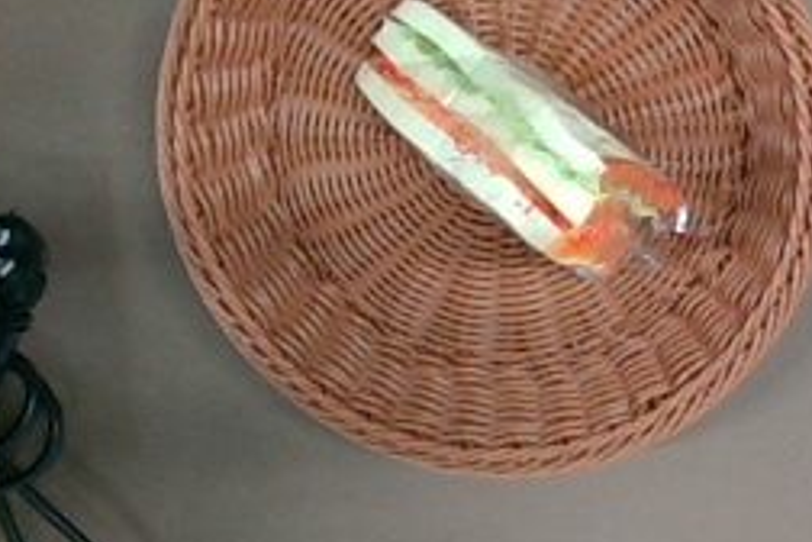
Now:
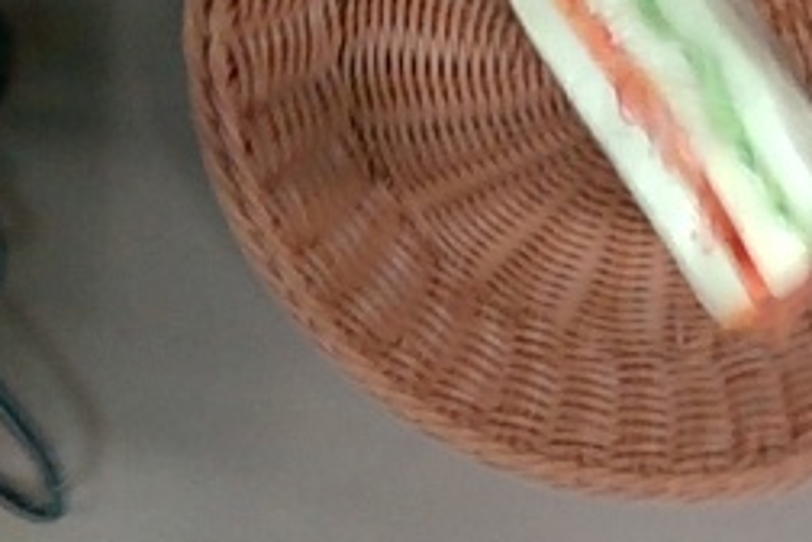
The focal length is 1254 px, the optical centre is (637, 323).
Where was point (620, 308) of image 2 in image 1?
[525, 330]
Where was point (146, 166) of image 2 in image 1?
[156, 317]
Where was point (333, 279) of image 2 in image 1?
[305, 351]
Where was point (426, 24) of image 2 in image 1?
[332, 154]
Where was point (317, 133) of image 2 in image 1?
[272, 252]
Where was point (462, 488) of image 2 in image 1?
[448, 525]
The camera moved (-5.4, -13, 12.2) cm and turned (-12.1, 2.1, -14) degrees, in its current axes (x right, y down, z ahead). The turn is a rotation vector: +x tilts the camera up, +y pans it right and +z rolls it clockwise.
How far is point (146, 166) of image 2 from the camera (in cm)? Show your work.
In image 1: (156, 317)
Lens distortion: small
With the camera's turn undone = (156, 317) rotated by (12.1, -2.1, 14) degrees = (135, -81)
Disparity in y = -81 − 166 = -247 px
Pixels from centre = -81 − 323 = -404 px
Depth = (focal length × move down − pixels from centre × move ahead) ÷ disparity = (1254 × (-13) − (-404) × 12.2) ÷ (-247) = (-16302 − (-4928.8)) ÷ (-247) = -11373.2 ÷ (-247) = 46.0 cm
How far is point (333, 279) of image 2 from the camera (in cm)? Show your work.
In image 1: (305, 351)
Lens distortion: small
With the camera's turn undone = (305, 351) rotated by (12.1, -2.1, 14) degrees = (283, -6)
Disparity in y = -6 − 279 = -285 px
Pixels from centre = -6 − 323 = -329 px
Depth = (focal length × move down − pixels from centre × move ahead) ÷ disparity = (1254 × (-13) − (-329) × 12.2) ÷ (-285) = (-16302 − (-4013.8)) ÷ (-285) = -12288.2 ÷ (-285) = 43.1 cm
